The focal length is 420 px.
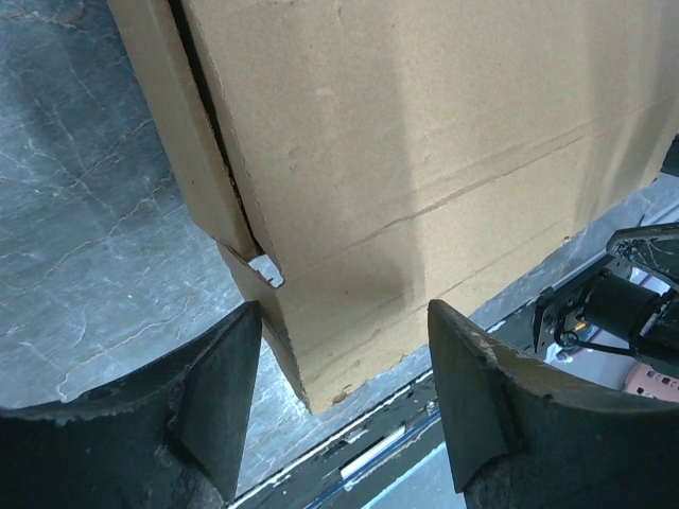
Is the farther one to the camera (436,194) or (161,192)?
(161,192)

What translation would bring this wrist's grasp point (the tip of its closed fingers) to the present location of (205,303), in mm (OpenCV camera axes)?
(-70, 6, 63)

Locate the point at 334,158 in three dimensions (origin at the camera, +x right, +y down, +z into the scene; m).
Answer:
(-0.003, -0.025, 0.108)

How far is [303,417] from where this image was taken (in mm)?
292

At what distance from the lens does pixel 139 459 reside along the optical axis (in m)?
0.062

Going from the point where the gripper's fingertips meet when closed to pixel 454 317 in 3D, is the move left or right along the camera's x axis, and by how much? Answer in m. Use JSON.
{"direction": "right", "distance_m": 0.034}

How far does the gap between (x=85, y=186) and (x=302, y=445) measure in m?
0.231

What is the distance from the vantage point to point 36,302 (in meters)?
0.168

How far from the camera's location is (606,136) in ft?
0.639

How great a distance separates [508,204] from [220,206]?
11.1 cm

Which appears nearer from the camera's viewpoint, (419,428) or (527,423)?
(527,423)

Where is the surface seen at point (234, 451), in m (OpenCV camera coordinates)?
(-0.030, 0.053, 0.111)

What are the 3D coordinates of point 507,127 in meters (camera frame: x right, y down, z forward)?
(0.057, -0.045, 0.145)

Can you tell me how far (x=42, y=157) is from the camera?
15.0 cm

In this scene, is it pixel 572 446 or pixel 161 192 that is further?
pixel 161 192

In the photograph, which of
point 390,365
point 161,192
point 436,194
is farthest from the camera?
point 161,192

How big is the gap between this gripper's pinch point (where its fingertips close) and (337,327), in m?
0.018

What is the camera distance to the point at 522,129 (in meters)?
0.151

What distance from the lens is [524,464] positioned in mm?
67

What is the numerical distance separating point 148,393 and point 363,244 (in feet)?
0.232

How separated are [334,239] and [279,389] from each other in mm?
181

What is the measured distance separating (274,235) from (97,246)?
109mm

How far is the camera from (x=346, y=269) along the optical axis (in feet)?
0.405

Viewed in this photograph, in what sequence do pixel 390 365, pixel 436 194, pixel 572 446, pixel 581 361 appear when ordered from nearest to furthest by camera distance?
pixel 572 446 → pixel 436 194 → pixel 390 365 → pixel 581 361

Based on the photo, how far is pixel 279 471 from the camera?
0.986 feet

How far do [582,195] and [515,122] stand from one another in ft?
0.271

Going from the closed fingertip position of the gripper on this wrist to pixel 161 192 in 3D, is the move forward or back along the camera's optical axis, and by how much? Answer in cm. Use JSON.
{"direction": "forward", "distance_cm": 2.9}
